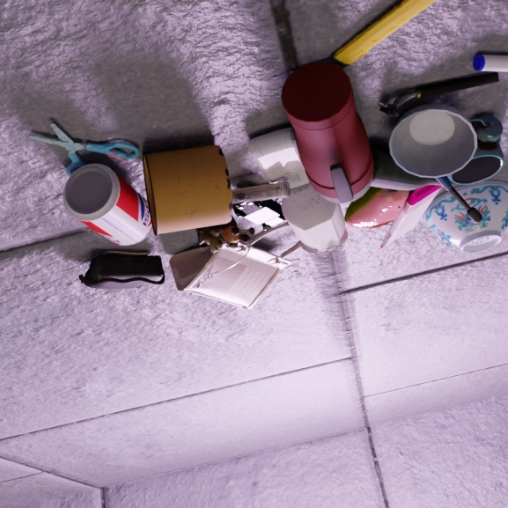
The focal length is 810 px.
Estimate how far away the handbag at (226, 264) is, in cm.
126.5
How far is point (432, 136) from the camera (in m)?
0.99
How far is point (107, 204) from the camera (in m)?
0.95
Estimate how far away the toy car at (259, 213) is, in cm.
112.0
